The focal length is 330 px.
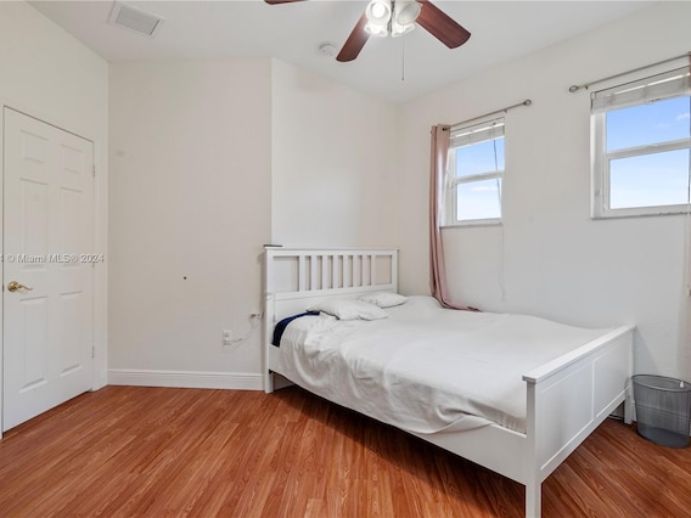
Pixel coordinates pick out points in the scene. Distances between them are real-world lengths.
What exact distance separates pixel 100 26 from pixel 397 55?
7.52 ft

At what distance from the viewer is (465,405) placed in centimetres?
149

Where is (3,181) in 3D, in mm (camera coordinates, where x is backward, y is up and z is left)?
(-2015, 485, 2153)

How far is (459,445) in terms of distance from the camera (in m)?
1.51

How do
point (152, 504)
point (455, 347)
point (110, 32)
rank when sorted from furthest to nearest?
point (110, 32)
point (455, 347)
point (152, 504)

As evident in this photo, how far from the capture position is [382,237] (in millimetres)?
3745

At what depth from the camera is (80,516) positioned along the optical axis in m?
1.39

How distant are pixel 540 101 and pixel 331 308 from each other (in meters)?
2.41

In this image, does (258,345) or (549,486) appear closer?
(549,486)

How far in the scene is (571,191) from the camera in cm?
260

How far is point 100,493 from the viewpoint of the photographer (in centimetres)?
152

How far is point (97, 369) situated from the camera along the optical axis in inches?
108

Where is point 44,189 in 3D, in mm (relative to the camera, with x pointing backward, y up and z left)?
(-2304, 500, 2157)

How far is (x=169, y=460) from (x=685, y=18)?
4.08m

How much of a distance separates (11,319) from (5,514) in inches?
47.9

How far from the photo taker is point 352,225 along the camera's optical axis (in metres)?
3.48

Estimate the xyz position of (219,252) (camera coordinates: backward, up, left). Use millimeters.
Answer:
(-2835, 58, 1096)

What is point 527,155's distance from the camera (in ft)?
9.30

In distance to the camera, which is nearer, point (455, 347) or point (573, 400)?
point (573, 400)

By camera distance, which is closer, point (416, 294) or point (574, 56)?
point (574, 56)

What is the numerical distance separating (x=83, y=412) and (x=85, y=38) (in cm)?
283

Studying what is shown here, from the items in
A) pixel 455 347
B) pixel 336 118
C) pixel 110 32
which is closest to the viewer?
pixel 455 347

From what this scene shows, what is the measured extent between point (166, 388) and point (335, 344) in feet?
5.47
